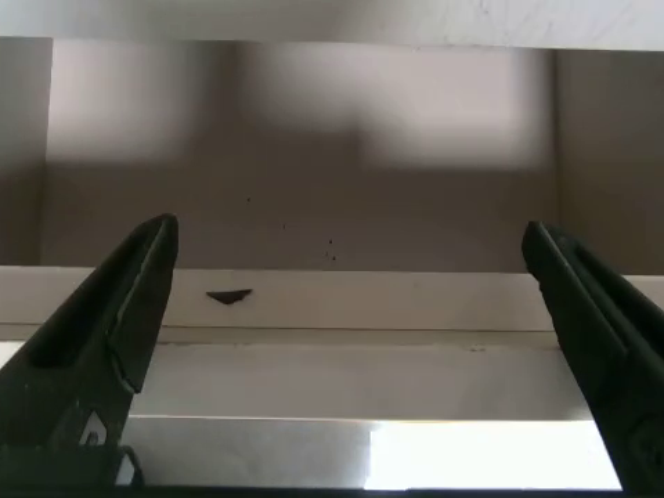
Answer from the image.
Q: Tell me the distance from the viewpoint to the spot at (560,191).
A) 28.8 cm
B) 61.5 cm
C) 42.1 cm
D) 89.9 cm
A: A
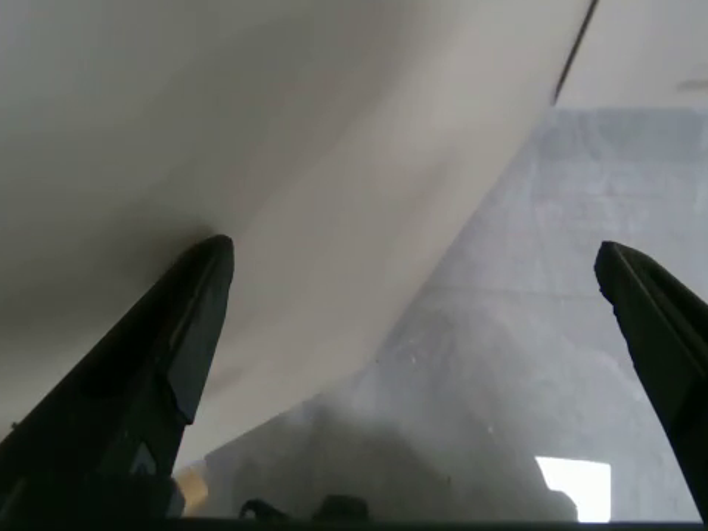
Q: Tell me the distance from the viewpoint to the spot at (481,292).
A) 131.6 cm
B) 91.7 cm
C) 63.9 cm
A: C
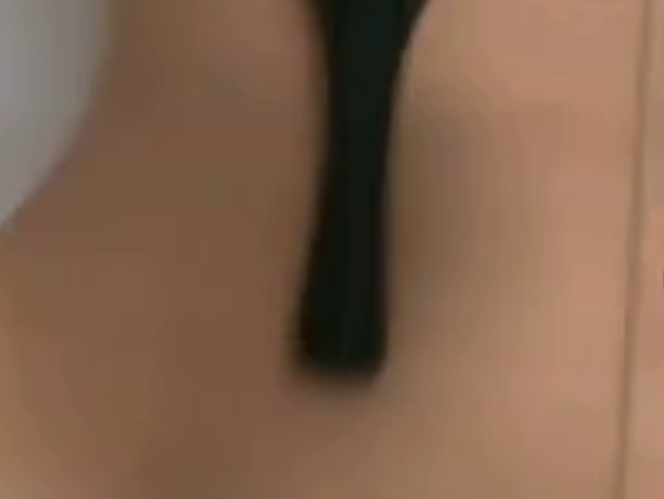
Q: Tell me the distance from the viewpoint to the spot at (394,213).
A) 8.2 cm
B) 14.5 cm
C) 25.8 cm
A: C
